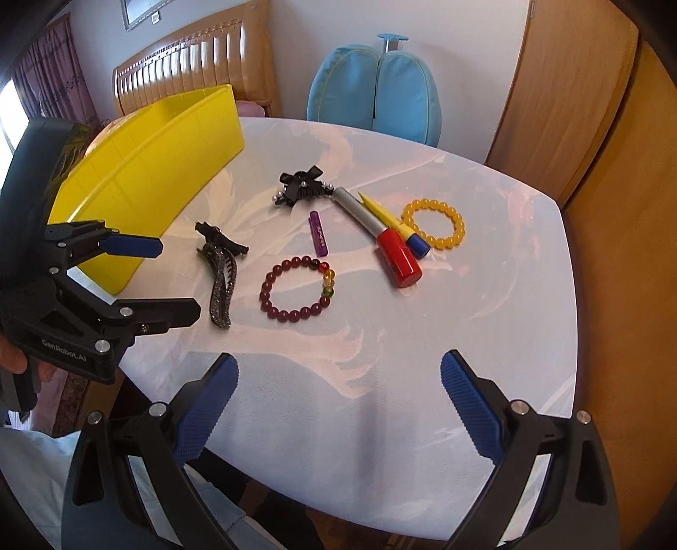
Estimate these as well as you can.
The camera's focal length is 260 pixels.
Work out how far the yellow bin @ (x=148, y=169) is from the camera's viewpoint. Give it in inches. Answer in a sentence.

The z-distance from the camera to the yellow bin @ (x=148, y=169) is 8.7 inches.

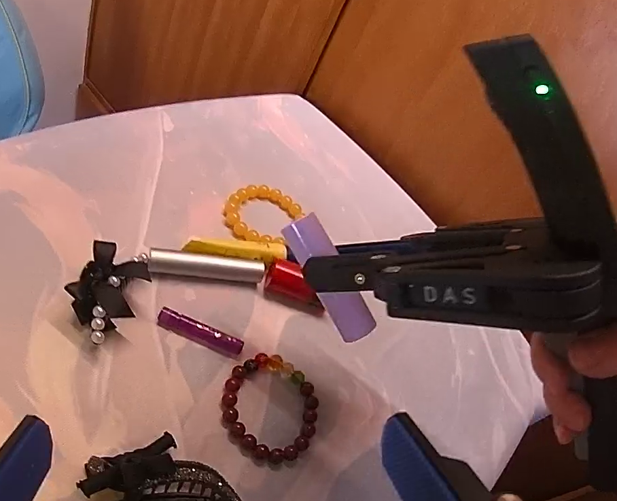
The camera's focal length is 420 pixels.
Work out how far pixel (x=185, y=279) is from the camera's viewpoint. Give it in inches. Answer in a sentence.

The z-distance from the camera to pixel (x=185, y=279) is 11.4 inches.

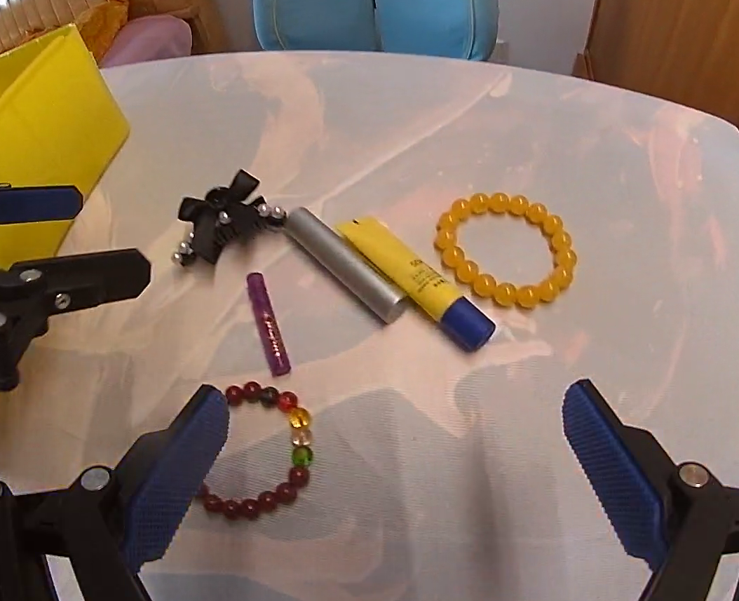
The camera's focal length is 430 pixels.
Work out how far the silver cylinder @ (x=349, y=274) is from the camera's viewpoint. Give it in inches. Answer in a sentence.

The z-distance from the camera to the silver cylinder @ (x=349, y=274) is 8.7 inches.

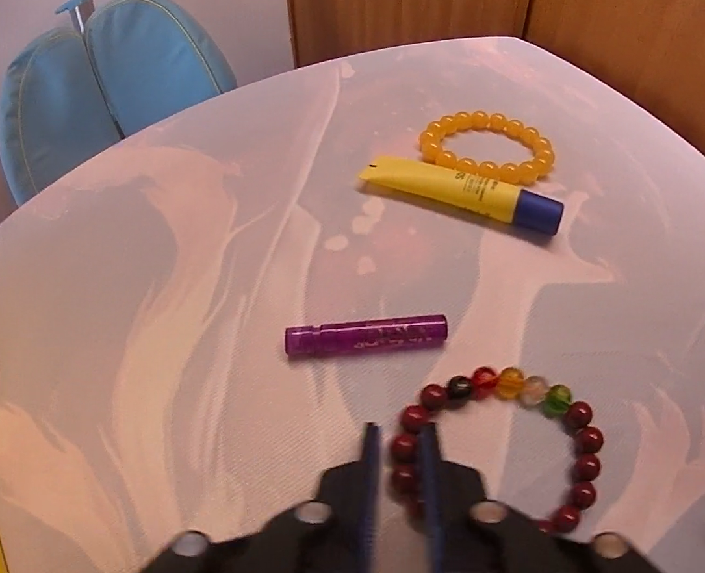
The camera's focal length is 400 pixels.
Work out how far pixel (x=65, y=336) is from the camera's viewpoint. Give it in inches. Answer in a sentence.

The z-distance from the camera to pixel (x=65, y=336) is 6.4 inches.

